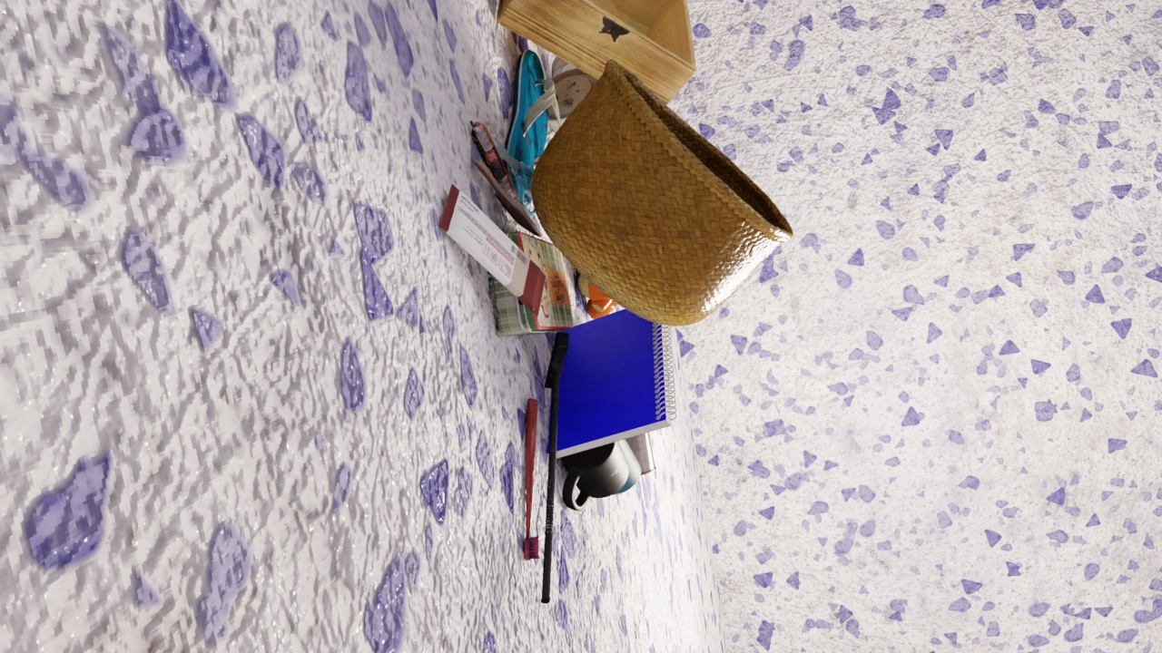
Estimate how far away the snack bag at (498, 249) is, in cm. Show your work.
Edge pixels: (445, 204), (541, 295)
Real size parallel to the image plane ≈ 13.4 cm
Apparent size = sqrt((541 - 445)^2 + (295 - 204)^2) = 132 px
Focal length ≈ 830 px
Depth = focal length * real size / apparent size = 830 * 13.4 / 132 = 84.3 cm
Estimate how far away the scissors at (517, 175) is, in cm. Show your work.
Edge pixels: (501, 141), (532, 215)
Real size parallel to the image plane ≈ 9.8 cm
Apparent size = sqrt((532 - 501)^2 + (215 - 141)^2) = 80 px
Depth = focal length * real size / apparent size = 830 * 9.8 / 80 = 101.7 cm
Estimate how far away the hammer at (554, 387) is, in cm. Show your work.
Edge pixels: (561, 332), (542, 602)
Real size parallel to the image plane ≈ 30.4 cm
Apparent size = sqrt((561 - 542)^2 + (602 - 332)^2) = 271 px
Depth = focal length * real size / apparent size = 830 * 30.4 / 271 = 93.1 cm
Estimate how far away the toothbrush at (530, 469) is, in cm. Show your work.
Edge pixels: (532, 397), (531, 560)
Real size parallel to the image plane ≈ 18.1 cm
Apparent size = sqrt((532 - 531)^2 + (560 - 397)^2) = 163 px
Depth = focal length * real size / apparent size = 830 * 18.1 / 163 = 92.2 cm
